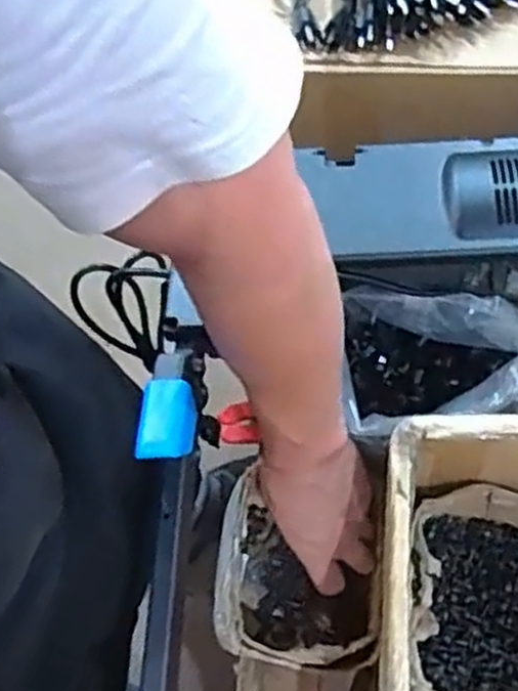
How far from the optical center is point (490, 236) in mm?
563

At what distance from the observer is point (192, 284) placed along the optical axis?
422 millimetres

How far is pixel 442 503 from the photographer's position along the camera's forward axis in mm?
621

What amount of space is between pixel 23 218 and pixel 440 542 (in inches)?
16.94

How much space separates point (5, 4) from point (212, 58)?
67 millimetres

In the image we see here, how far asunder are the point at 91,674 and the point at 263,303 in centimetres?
67.8

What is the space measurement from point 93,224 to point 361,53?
1.416ft

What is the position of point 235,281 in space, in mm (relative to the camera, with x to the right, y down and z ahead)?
(-9, -32, 391)

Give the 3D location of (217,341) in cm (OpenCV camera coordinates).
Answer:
(-2.1, -0.3, 47.7)

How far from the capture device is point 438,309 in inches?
25.32

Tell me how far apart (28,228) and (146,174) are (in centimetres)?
39.1

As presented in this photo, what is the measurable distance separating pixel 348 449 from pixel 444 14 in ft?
1.265

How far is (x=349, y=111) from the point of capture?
27.71 inches

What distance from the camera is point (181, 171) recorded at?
1.024ft

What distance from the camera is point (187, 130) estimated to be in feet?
0.971

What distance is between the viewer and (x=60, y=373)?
0.583m

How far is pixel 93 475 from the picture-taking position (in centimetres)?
69.2

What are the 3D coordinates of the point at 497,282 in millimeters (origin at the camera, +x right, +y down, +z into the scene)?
(202, -54, 646)

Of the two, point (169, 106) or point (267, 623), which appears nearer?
point (169, 106)
